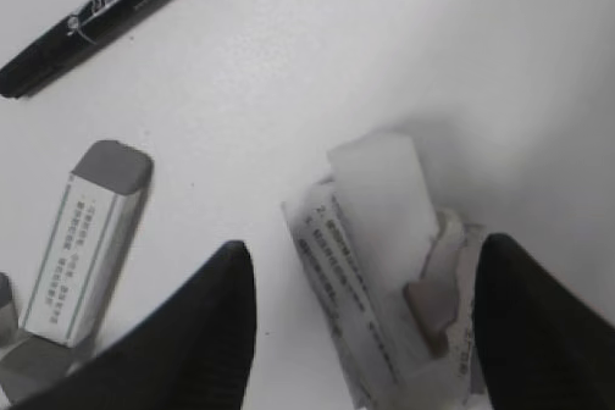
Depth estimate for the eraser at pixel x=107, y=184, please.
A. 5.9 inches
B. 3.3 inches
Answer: A.
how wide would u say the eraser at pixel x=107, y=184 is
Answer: 0.7 inches
